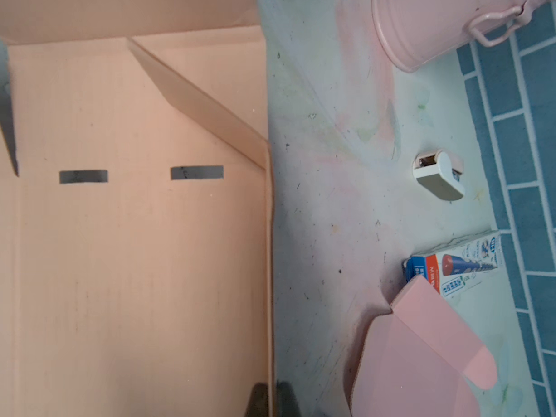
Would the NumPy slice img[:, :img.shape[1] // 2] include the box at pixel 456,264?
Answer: No.
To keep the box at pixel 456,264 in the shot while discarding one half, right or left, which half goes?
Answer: Left.
